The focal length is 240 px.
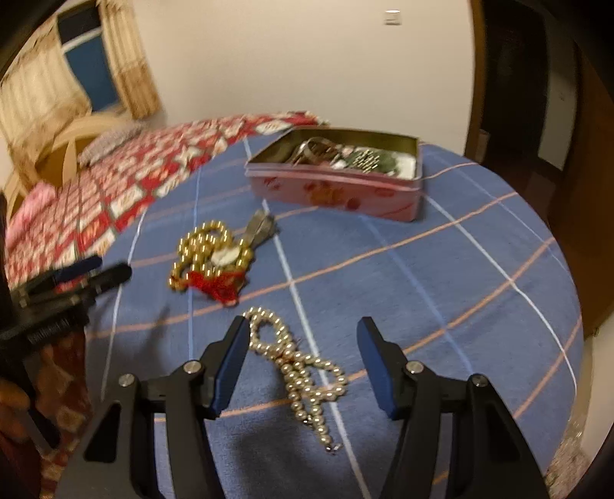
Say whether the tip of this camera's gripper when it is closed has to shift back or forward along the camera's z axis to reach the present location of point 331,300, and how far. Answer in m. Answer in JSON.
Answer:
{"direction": "forward", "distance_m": 0.045}

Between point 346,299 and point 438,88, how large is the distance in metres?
1.356

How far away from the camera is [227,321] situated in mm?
174

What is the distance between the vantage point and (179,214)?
0.940ft

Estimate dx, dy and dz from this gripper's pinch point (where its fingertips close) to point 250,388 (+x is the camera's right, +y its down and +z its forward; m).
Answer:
(-0.033, 0.046, 0.006)

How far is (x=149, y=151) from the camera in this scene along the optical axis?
68.9 cm

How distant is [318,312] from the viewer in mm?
169

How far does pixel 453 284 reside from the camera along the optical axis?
16.3 centimetres

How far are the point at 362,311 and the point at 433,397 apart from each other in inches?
4.22

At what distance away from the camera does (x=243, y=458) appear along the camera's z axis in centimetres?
10.1

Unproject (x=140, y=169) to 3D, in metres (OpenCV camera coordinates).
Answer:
(-0.436, -0.253, 0.498)

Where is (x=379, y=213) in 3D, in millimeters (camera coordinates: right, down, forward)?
(81, -49, 228)

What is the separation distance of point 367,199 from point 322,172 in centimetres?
5.2

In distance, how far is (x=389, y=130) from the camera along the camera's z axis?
120.3 centimetres

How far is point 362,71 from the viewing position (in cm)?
99.2

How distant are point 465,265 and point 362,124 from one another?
1.429 metres

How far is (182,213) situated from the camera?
0.938 feet

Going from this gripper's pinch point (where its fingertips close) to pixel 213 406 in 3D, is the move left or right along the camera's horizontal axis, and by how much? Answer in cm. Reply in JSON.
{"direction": "left", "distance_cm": 2.9}

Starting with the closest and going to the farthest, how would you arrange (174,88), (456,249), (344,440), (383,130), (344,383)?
(344,440) → (344,383) → (456,249) → (383,130) → (174,88)

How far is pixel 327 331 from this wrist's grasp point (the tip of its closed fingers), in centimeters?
3.5

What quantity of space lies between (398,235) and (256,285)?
140 mm

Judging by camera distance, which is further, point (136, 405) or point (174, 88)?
point (174, 88)

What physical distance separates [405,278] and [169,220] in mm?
290

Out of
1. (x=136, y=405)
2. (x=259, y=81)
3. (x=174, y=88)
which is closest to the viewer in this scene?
(x=136, y=405)

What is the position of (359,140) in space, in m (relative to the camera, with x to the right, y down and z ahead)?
(0.091, -0.186, 0.316)

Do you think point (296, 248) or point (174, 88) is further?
point (174, 88)

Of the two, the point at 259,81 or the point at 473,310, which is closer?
the point at 473,310
